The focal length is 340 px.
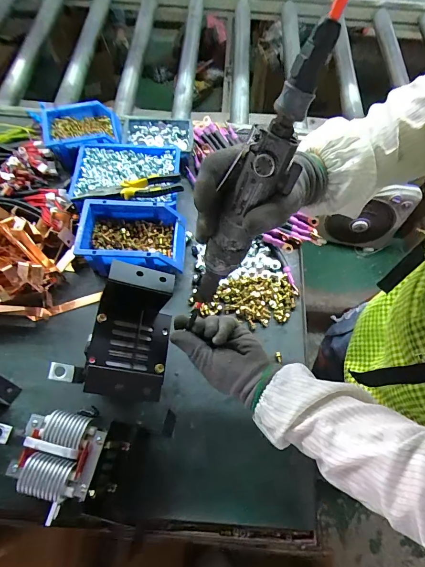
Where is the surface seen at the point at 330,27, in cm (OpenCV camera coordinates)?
(7.9, -17.1, 23.0)

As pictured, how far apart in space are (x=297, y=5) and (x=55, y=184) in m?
1.02

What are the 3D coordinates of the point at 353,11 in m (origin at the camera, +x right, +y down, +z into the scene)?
(0.443, -0.853, 1.080)

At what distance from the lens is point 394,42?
3.203 ft

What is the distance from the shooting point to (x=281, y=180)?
11.59 inches

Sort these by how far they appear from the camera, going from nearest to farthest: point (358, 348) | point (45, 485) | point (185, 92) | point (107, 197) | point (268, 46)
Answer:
point (45, 485)
point (107, 197)
point (358, 348)
point (185, 92)
point (268, 46)

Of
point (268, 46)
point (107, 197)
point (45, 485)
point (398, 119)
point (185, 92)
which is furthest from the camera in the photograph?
point (268, 46)

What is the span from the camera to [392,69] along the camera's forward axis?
1051 mm

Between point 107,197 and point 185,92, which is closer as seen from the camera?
point 107,197

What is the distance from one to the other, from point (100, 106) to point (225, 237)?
1.882ft

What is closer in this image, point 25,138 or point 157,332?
point 157,332

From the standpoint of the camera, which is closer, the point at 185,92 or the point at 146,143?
the point at 146,143

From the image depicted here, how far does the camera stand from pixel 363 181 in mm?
351

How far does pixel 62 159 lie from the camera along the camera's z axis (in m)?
0.71

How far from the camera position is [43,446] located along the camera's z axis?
1.360 ft

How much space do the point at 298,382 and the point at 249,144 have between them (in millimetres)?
246

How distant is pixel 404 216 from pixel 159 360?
1358mm

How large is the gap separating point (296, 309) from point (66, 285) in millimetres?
410

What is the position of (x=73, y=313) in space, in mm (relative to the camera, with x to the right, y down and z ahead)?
(-239, 52, 589)

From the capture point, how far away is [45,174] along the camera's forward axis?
27.15 inches

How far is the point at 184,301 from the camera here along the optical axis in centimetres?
63.0

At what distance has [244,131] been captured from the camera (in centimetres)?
79.7

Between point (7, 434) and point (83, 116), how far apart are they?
60.7 cm
